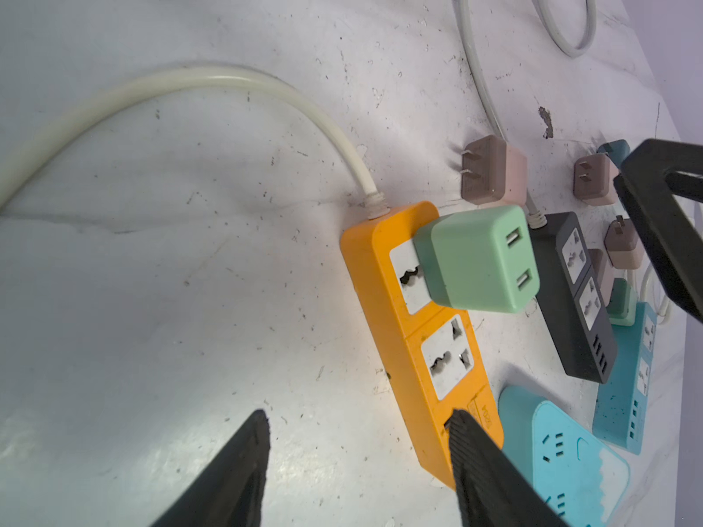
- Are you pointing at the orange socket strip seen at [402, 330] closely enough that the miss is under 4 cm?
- Yes.
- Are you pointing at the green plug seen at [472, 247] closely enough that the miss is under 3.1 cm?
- No.
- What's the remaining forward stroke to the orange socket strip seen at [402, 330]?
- The gripper's remaining advance to be level with the orange socket strip seen at [402, 330] is 5.7 cm.
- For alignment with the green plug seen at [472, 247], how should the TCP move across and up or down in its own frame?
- To line the gripper up with the green plug seen at [472, 247] in its own frame, it should move 4.6 cm to the right and 3.7 cm up.
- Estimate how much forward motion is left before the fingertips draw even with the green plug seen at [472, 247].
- Projected onto the approach axis, the distance from the fingertips to the green plug seen at [472, 247] comes to 5.0 cm.
